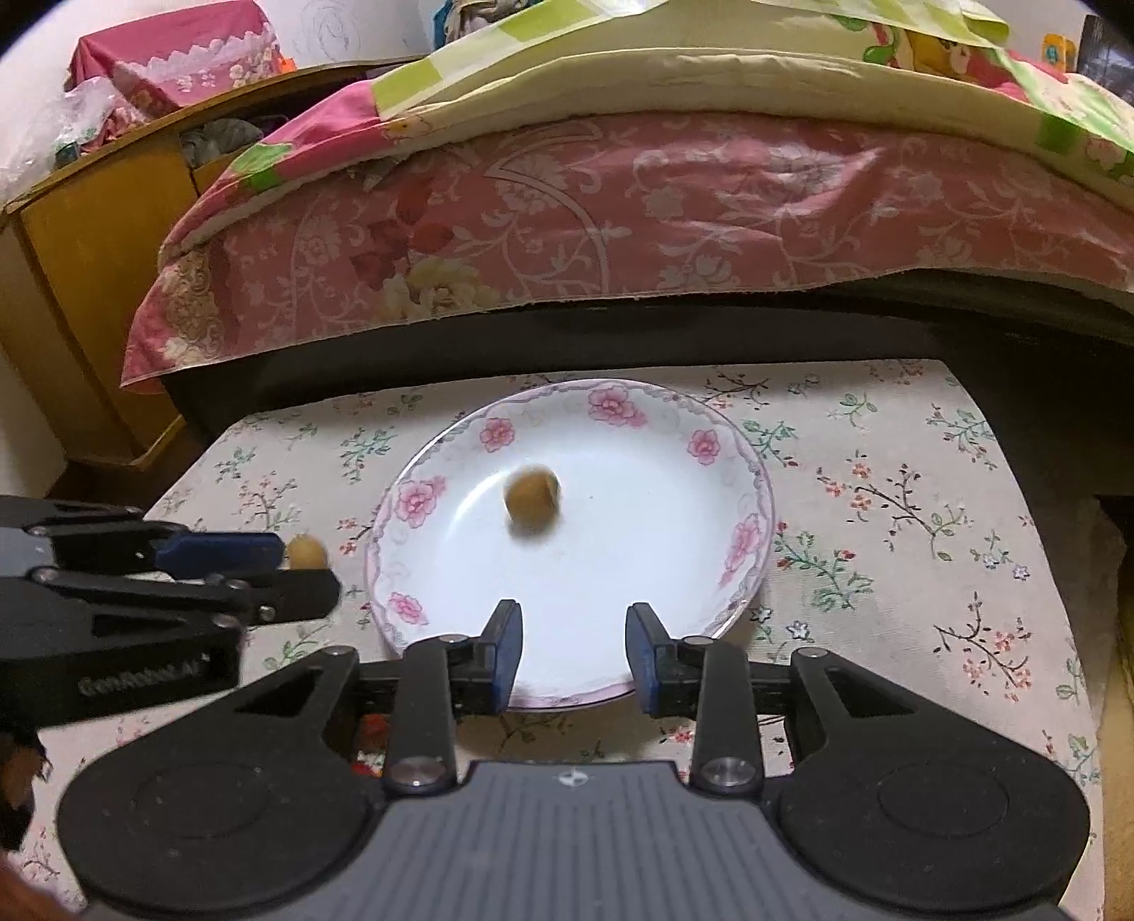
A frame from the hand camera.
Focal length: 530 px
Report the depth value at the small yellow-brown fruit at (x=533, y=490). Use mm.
243 mm
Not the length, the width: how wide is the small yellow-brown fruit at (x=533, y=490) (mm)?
25 mm
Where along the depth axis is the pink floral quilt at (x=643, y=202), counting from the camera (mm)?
262 mm
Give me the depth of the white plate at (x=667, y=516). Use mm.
240 mm
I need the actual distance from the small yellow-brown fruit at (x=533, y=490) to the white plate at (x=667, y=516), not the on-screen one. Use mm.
63 mm
